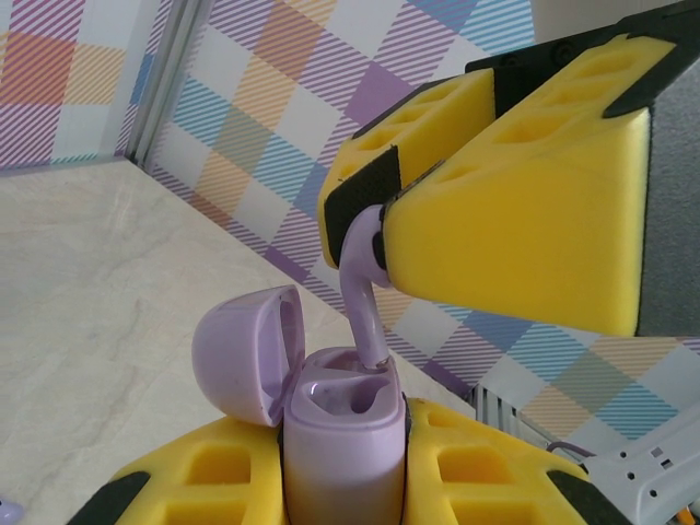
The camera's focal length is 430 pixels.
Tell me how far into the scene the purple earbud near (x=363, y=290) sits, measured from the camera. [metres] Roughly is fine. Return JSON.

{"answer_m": 0.08}

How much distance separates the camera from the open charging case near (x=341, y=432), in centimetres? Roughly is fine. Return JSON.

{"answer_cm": 6}

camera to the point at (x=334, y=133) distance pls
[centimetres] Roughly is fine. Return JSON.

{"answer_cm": 69}

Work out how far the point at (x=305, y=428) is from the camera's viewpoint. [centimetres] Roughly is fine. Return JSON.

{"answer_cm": 6}

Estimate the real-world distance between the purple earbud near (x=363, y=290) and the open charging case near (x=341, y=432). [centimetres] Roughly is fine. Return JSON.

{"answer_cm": 3}

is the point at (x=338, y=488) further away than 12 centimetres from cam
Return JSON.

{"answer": false}

